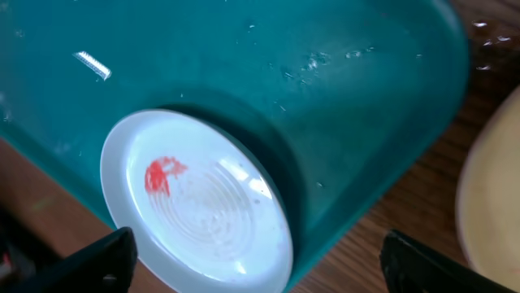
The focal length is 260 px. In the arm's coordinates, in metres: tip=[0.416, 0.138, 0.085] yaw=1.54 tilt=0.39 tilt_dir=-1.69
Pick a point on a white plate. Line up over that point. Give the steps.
White plate: pixel (188, 192)
Where the gripper would land: (309, 152)
Gap right in the image ~ -0.095 m
Gap up in the image ~ -0.052 m
Image right, in the arm's axes = (cos(yaw), sin(yaw)) = (cos(1.54), sin(1.54)) = (0.031, 1.000)
Image up, in the arm's axes = (-sin(yaw), cos(yaw)) = (-1.000, 0.031)
Move = gap right * image right + gap up * image up = -0.095 * (0.031, 1.000) + (-0.052) * (-1.000, 0.031) = (0.049, -0.097) m
New position = tip + move = (0.416, 0.138) + (0.049, -0.097) = (0.465, 0.041) m
Length of the move = sqrt(0.049**2 + (-0.097)**2) = 0.109 m
Lined up to begin with (within 0.02 m)? 0.109 >= 0.02, so no
